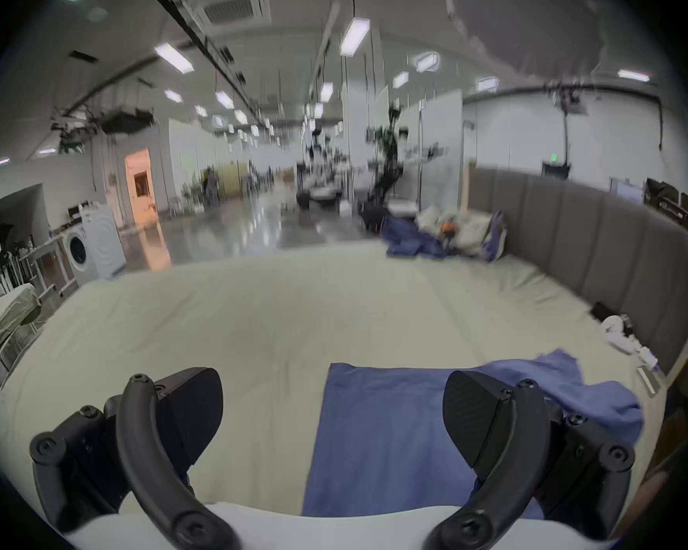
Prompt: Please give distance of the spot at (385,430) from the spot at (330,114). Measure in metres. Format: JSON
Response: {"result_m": 7.56}

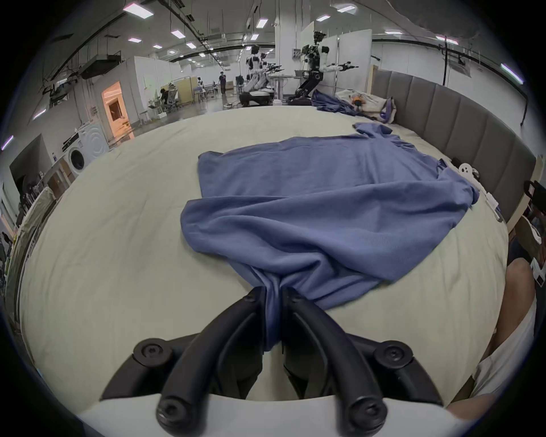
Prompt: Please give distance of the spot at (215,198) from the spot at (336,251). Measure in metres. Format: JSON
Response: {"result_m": 0.13}

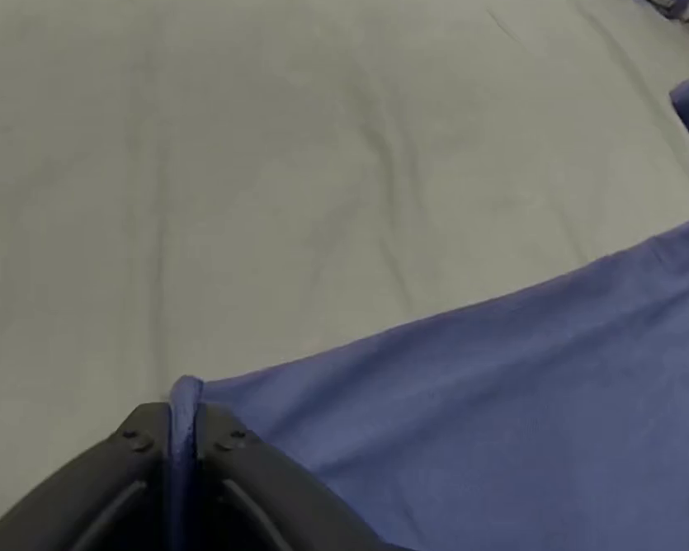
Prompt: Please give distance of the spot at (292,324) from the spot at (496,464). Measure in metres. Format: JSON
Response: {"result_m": 0.08}

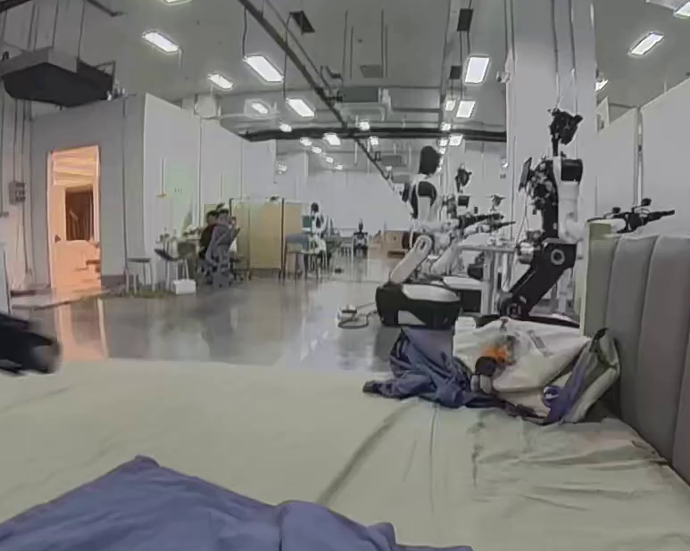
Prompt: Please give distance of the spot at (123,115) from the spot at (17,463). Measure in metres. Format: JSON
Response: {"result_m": 7.53}

